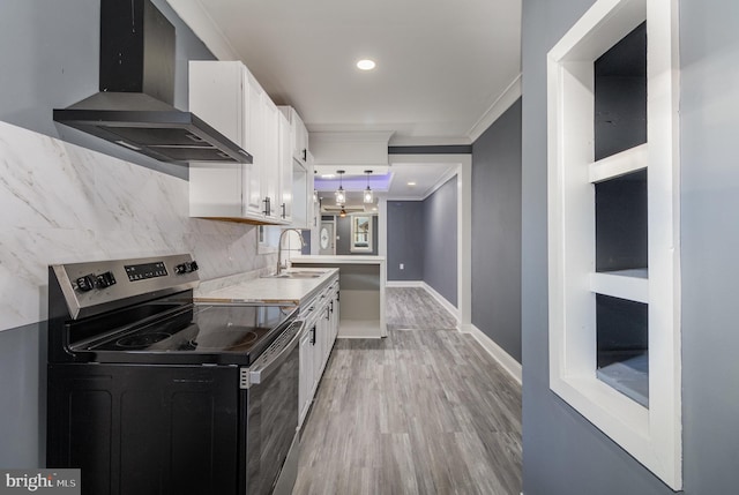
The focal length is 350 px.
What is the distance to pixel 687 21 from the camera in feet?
2.49

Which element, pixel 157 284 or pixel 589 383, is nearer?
pixel 589 383

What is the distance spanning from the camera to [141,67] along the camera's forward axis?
4.75 feet

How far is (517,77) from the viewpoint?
3021mm

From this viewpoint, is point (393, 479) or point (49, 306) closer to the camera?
point (49, 306)

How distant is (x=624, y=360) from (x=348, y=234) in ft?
32.7

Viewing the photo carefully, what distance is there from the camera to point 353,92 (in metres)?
3.26

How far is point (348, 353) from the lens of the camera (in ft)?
12.7

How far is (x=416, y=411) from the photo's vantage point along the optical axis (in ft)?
8.40

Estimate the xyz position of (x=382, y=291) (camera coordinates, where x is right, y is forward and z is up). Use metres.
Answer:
(0.17, 4.48, -0.57)

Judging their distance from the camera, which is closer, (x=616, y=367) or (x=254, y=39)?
(x=616, y=367)

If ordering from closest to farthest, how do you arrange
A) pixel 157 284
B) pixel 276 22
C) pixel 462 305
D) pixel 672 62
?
pixel 672 62
pixel 157 284
pixel 276 22
pixel 462 305

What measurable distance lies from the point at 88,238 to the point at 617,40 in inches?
77.4

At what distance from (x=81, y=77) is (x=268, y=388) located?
136 cm

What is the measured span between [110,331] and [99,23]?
3.96ft

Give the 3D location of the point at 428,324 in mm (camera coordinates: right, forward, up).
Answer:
(899, 5250, -1169)

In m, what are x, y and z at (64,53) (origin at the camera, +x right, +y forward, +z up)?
(-1.09, 1.23, 0.69)

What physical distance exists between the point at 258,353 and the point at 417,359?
9.22 ft

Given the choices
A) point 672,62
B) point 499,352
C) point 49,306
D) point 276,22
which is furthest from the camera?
point 499,352

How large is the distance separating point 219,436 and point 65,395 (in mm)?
516

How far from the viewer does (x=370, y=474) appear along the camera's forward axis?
6.14 ft

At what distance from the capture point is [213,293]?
220 cm

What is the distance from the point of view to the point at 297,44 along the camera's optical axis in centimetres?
248
